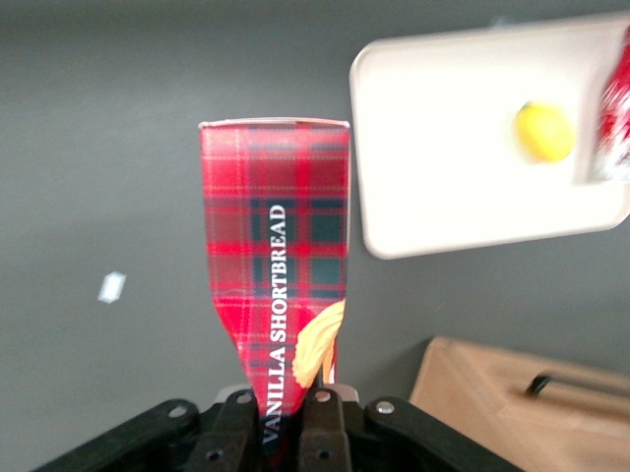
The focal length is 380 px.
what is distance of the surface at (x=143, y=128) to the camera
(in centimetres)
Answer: The surface at (x=143, y=128) sits about 46.2 centimetres away.
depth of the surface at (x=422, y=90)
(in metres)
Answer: Roughly 0.478 metres from the viewpoint.
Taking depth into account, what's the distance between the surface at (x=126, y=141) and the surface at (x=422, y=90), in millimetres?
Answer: ~372 millimetres
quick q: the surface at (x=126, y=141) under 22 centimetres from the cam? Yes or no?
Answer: No
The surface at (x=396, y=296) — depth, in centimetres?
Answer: Maybe 53.9 centimetres.
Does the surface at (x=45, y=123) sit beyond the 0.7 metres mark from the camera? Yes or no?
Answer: No
